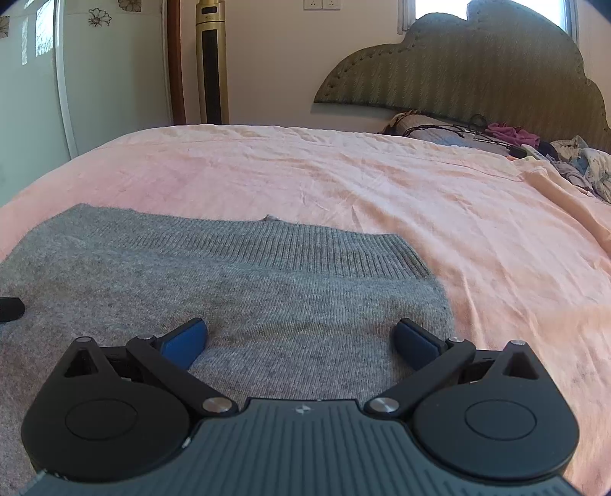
Q: Along the viewing direction, how far away is the point at (x=423, y=251) (mm)?
A: 214mm.
Q: What depth would a depth sensor at the camera report for the gold tower fan at pixel (x=211, y=61) (mm)?
A: 968mm.
Q: Give the depth of the padded headboard at pixel (x=458, y=65) relative to the camera. In mm, please.
A: 947mm.
Q: What's the distance from my viewpoint to the point at (x=437, y=32) (mm)?
A: 877mm.
Q: Distance of the pillow at pixel (x=430, y=128) from the lens (mm)?
A: 854mm.
Q: How far back from the lens is the point at (x=235, y=150) (mm)?
A: 432mm.
Q: By what amount is the point at (x=217, y=132) deeper than the point at (x=441, y=269) (mm)?
A: 367mm.
